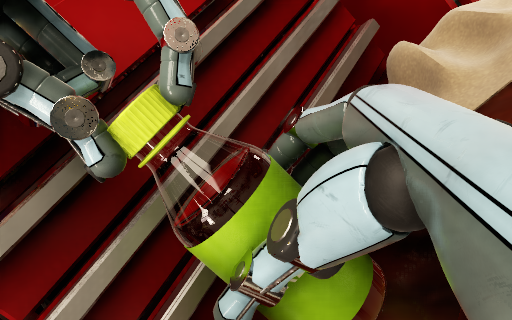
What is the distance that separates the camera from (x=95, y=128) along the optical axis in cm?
16.1

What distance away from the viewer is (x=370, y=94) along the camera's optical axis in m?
0.136

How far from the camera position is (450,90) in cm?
28.0

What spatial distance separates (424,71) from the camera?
30.9cm

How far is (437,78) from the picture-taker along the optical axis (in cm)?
29.5

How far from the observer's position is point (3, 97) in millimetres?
149

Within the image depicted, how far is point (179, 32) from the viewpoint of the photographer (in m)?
0.168

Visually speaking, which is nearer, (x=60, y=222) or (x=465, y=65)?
(x=60, y=222)

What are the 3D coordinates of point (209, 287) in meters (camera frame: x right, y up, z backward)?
(-0.029, -0.080, -0.244)

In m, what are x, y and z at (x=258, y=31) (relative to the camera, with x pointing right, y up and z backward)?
(0.002, 0.112, -0.339)

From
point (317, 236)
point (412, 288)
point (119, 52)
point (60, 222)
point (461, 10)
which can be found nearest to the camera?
point (317, 236)

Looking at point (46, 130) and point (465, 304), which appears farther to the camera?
point (46, 130)

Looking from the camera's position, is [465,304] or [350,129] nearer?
[465,304]

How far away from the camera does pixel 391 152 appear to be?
0.106 meters

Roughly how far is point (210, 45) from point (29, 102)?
0.158 metres

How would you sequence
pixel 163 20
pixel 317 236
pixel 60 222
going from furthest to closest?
pixel 60 222
pixel 163 20
pixel 317 236

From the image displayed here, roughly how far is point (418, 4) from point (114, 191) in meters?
0.445

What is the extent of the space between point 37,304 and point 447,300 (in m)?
0.207

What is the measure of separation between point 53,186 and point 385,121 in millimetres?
180

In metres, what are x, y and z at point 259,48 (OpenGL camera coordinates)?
(0.003, 0.096, -0.335)

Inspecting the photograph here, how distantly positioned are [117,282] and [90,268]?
0.024m

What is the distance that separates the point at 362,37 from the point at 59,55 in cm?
28.6

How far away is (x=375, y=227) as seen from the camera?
0.352 ft
